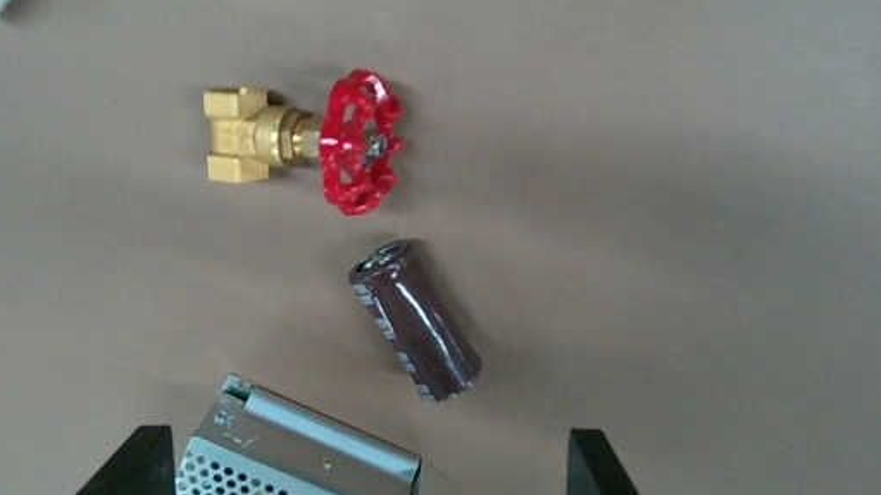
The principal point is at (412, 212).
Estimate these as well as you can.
vector from the fingertips to the dark brown cylindrical electrolytic capacitor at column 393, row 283, camera axes (x right, y down, z forward), in meters? (0.003, -0.035, 0.090)
